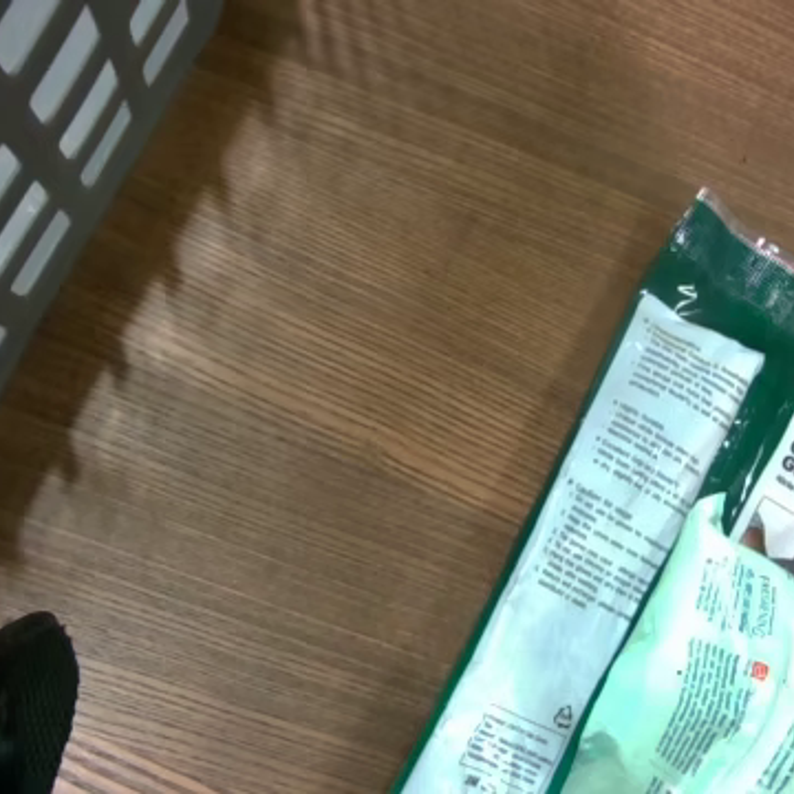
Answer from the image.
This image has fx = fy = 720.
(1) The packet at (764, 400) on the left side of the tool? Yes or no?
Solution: No.
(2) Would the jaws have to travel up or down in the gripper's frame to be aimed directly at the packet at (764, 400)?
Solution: Down.
